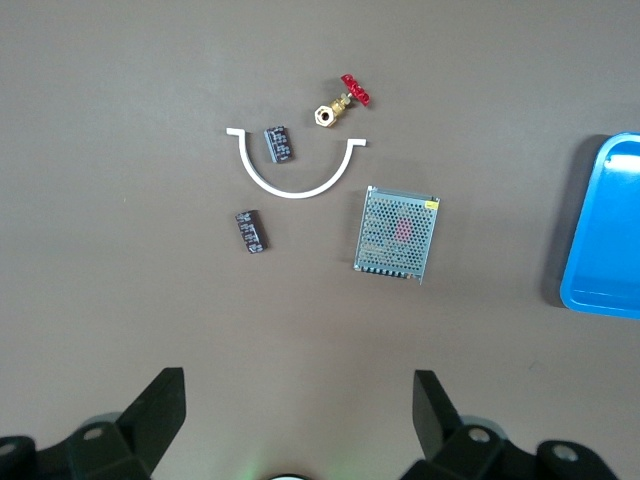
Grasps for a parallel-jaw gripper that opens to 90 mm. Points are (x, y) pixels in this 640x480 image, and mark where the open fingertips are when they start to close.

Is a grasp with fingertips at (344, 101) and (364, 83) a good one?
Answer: Yes

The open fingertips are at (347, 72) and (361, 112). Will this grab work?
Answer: Yes

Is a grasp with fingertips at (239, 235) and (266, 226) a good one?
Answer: Yes

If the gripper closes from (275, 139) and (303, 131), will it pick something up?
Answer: No

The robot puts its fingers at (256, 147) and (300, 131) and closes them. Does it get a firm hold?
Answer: Yes

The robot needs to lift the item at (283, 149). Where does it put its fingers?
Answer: [[264, 149], [295, 139]]

